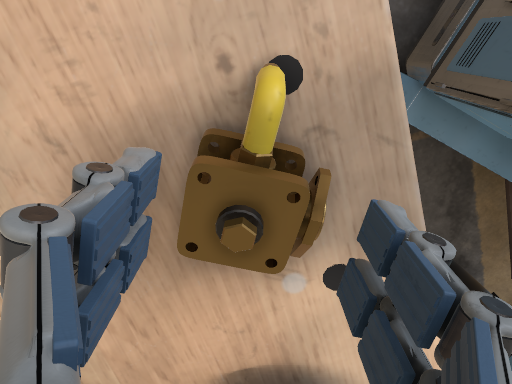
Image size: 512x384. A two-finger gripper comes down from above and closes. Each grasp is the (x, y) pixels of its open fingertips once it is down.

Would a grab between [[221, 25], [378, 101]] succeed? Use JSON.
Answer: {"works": false, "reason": "off_balance"}

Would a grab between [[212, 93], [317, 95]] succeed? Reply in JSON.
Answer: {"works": true}

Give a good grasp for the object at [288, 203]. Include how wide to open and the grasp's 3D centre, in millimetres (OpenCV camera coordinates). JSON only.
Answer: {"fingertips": [[171, 150], [328, 185]], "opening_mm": 75, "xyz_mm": [-2, -11, 181]}

